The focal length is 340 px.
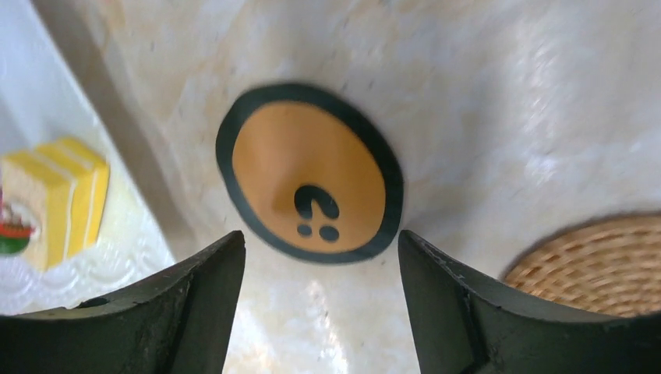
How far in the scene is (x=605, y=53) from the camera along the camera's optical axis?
0.10 meters

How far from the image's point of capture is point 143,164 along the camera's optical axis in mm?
176

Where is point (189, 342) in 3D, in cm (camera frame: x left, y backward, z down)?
(3.7, -8.7, 4.0)

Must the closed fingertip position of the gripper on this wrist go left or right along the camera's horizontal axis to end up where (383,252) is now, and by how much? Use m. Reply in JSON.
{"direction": "right", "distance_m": 0.028}

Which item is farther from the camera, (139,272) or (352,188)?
(139,272)

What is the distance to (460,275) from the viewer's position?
0.09 meters

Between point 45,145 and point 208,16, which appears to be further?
point 45,145

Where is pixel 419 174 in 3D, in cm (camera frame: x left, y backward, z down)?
(-3.6, -13.6, -0.6)

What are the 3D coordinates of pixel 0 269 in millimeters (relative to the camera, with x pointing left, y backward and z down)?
(250, -252, 60)

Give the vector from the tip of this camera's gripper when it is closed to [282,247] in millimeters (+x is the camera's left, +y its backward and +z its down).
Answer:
(21, -23, 9)

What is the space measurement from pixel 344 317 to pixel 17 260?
0.811ft

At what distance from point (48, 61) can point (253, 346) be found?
192 mm

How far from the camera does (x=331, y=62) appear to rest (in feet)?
0.42

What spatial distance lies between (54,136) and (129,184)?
0.06 meters

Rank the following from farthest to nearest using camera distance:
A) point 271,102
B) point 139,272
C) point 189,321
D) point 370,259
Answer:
point 139,272 > point 370,259 > point 271,102 > point 189,321

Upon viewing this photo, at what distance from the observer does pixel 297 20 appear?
124 mm

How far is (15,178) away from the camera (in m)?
0.15

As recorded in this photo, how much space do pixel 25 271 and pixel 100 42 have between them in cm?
19.4

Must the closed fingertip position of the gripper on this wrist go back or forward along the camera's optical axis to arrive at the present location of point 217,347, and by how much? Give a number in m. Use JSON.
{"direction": "back", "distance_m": 0.039}

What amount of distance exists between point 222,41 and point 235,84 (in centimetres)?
1.7

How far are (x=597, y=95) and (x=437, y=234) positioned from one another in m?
0.07

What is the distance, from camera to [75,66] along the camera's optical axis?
0.16 m

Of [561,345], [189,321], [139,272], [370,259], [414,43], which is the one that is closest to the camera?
[561,345]

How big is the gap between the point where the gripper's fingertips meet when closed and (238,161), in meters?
0.05

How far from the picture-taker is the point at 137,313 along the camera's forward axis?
0.06m

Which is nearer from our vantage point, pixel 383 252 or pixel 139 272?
pixel 383 252

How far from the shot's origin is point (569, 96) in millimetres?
110
